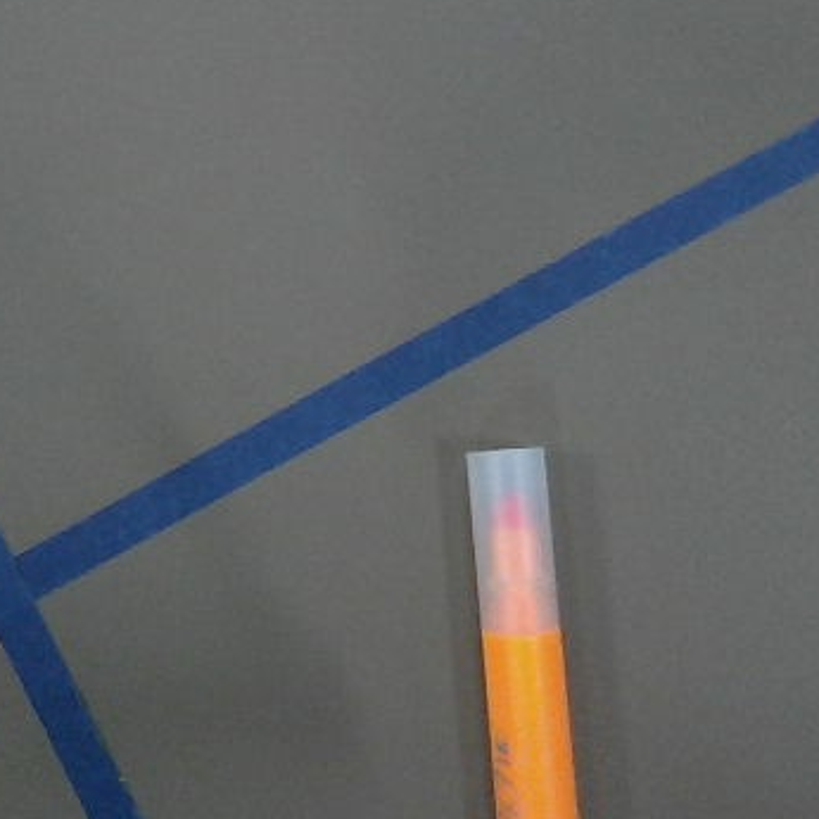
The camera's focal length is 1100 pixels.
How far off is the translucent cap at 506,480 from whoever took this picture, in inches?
8.6 inches
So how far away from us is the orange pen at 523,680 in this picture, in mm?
213 millimeters
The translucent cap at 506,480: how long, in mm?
35 millimeters
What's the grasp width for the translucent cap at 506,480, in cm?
1.4 centimeters
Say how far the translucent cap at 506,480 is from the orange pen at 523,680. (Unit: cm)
3.8 centimeters
